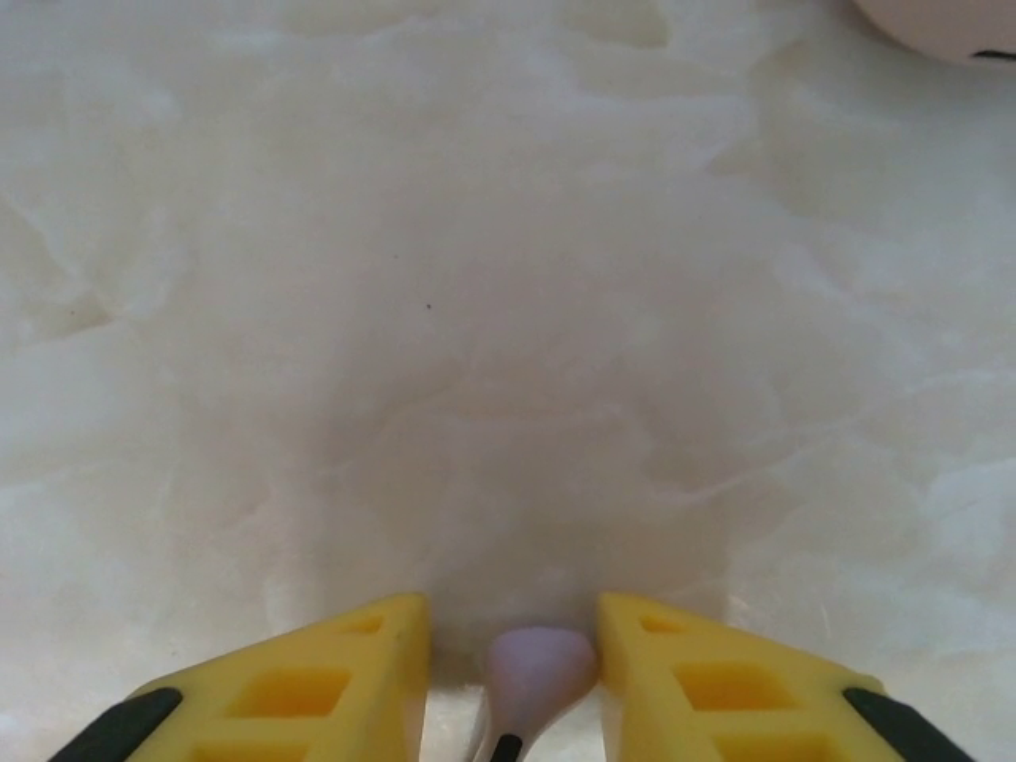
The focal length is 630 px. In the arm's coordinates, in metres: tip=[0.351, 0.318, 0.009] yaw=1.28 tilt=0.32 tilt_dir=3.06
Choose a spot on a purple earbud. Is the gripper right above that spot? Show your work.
Purple earbud: pixel (540, 664)
Where the gripper would land: (512, 623)
Gap right in the image ≈ 0.005 m
Gap up in the image ≈ -0.004 m
Image right, in the arm's axes = (cos(yaw), sin(yaw)) = (cos(1.28), sin(1.28)) = (0.287, 0.958)
Image up, in the arm's axes = (-sin(yaw), cos(yaw)) = (-0.958, 0.287)
Move = gap right * image right + gap up * image up = 0.005 * (0.287, 0.958) + (-0.004) * (-0.958, 0.287) = (0.005, 0.004) m
Goal = tip + move = (0.351, 0.318) + (0.005, 0.004) = (0.356, 0.322) m
Distance to move = sqrt(0.005^2 + 0.004^2) = 0.006 m
Lined up (within 0.02 m)? 0.006 < 0.02, so yes
